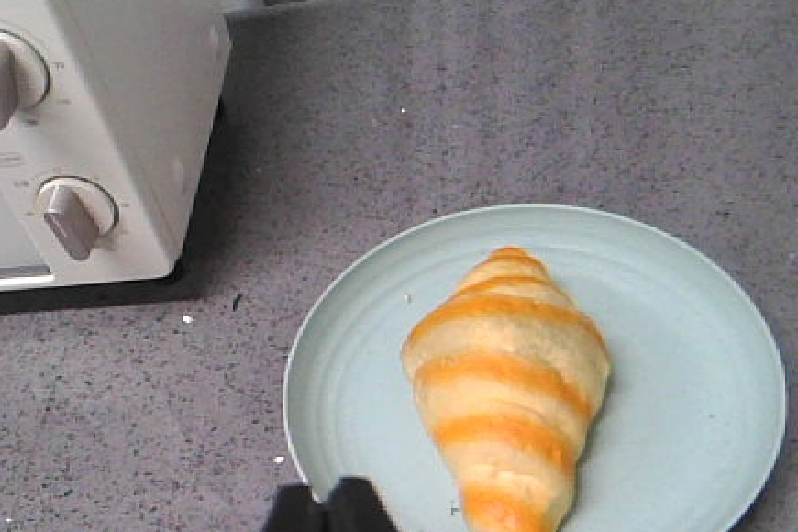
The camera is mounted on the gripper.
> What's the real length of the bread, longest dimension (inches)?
4.4
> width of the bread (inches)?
3.0
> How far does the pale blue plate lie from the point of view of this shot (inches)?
14.2
